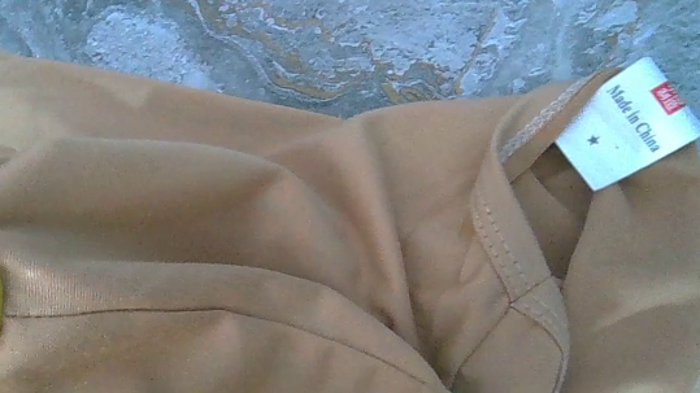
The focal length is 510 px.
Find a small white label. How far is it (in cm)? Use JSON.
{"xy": [635, 121], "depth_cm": 13.5}
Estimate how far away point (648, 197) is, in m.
0.135
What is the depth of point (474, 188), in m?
0.140
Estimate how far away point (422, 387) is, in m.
0.122
